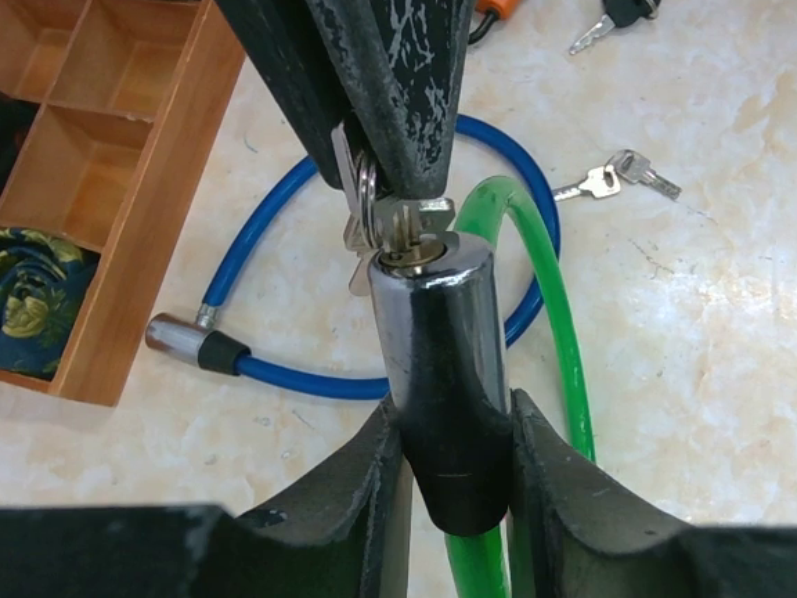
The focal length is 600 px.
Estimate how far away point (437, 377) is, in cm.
9.8
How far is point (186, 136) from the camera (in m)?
0.380
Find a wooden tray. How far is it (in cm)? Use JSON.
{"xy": [126, 61], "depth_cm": 42.8}
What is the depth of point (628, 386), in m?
0.330
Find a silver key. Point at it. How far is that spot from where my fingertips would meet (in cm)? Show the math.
Where the fingertips would meet: at (460, 406), depth: about 14.9 cm
Silver key: at (599, 183), depth: about 36.0 cm
Ahead = object depth - fingertip depth = 36.0 - 14.9 = 21.1 cm
Right of the fingertips: about 8.4 cm
Down from the fingertips: about -10.6 cm
Straight-line distance = sqrt(ahead^2 + right^2 + down^2) = sqrt(21.1^2 + 8.4^2 + (-10.6)^2) = 25.1 cm
